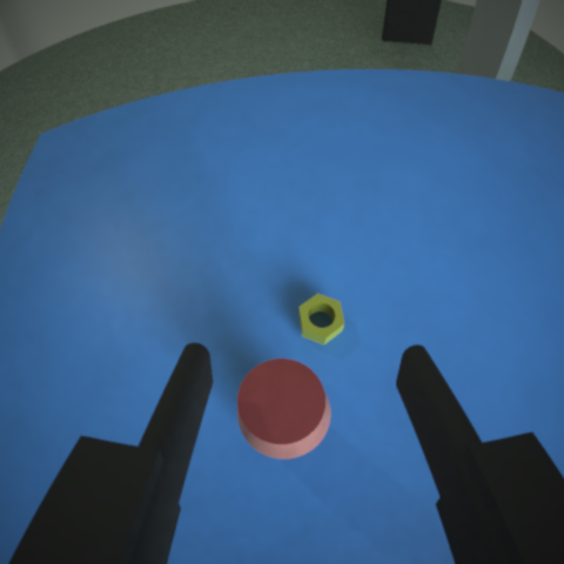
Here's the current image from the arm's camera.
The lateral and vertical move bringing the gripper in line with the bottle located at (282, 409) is 0.8 centimeters to the left and 1.5 centimeters down.
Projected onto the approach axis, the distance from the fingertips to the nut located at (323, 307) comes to 15.1 centimeters.
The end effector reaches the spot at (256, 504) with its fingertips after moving 2.5 centimeters to the left, 15.6 centimeters down and 4.3 centimeters forward.
